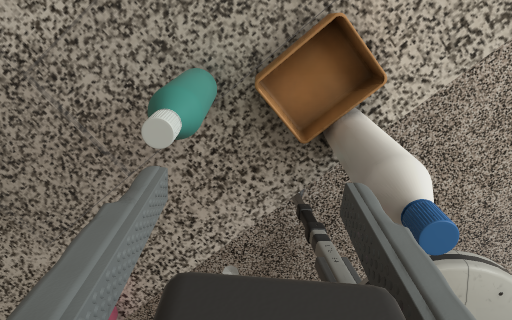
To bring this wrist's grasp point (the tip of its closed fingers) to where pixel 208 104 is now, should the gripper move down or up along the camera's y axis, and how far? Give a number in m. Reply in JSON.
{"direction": "up", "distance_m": 0.077}

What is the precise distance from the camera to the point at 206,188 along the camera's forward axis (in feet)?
1.89

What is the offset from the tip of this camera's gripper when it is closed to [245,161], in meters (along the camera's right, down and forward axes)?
(-0.016, -0.012, 0.392)

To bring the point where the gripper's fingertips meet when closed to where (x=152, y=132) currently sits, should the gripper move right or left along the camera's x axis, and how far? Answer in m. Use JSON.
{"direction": "left", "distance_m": 0.086}

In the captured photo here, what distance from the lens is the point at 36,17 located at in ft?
1.59

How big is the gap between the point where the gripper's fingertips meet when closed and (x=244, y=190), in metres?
0.41

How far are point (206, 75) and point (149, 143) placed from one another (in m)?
0.19

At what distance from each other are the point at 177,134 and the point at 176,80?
0.10 m

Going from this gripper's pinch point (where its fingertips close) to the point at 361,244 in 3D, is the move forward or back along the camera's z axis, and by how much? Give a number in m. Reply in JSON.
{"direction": "back", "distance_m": 0.030}

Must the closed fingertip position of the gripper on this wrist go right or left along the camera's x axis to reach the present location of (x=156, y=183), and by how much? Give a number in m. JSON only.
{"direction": "left", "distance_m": 0.040}

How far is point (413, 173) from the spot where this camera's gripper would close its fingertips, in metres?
0.20

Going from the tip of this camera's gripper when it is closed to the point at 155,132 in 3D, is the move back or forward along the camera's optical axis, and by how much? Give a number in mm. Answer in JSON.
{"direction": "forward", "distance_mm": 131}

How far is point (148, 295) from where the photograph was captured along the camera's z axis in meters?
0.65

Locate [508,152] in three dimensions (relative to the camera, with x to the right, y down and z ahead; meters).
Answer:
(0.969, -0.029, 1.385)

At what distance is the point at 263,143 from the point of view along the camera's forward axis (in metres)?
0.55

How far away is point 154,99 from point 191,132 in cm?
4.7

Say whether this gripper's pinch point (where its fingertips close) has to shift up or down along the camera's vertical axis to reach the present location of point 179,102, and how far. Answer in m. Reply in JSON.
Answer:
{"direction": "up", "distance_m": 0.068}

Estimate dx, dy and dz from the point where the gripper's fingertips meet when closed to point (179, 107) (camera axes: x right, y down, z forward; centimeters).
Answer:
(-7.1, -6.3, 16.6)

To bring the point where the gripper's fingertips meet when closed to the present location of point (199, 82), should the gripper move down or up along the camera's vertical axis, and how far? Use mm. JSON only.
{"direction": "up", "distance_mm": 103}

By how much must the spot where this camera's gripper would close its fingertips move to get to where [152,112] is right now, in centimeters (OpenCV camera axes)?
(-9.6, -5.9, 16.7)
